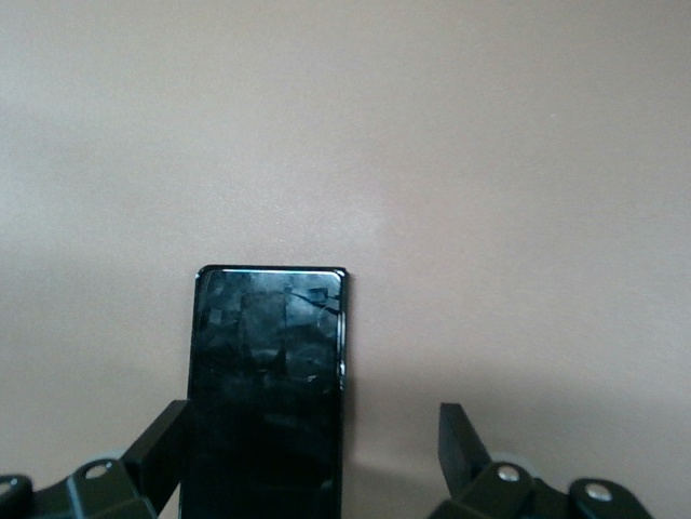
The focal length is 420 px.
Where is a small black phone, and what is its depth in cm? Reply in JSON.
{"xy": [267, 359], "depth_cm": 18.8}
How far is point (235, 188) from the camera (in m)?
0.207
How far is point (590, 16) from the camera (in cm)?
20.0
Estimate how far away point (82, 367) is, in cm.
20.4
